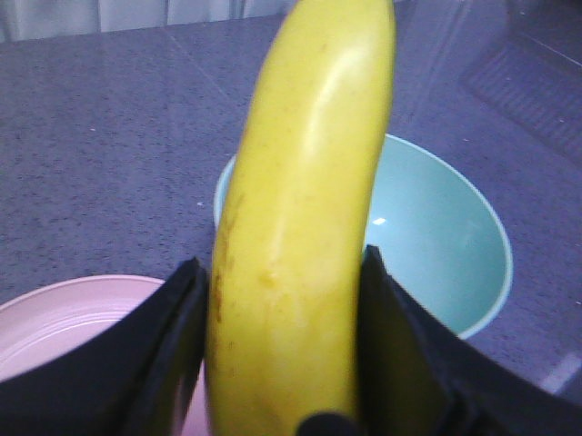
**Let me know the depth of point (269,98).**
111 mm.

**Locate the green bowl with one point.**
(455,246)

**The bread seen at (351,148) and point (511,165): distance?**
Bread not visible.

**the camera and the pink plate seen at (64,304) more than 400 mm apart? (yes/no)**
No.

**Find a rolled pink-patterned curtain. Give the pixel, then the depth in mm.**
Not in view.

